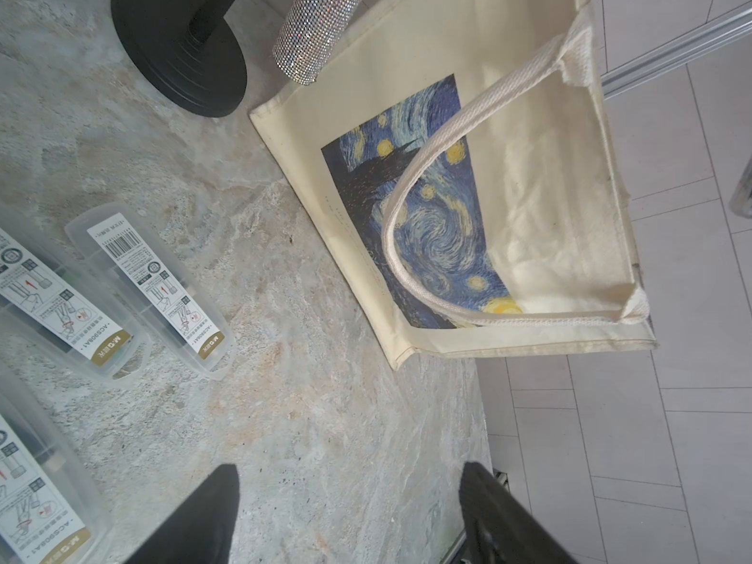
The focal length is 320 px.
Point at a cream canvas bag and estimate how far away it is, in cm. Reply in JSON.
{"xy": [440, 147], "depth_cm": 21.7}
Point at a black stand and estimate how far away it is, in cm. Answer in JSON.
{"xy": [179, 41], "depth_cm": 27.3}
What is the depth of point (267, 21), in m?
0.377
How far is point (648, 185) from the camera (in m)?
0.599
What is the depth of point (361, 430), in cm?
38.8
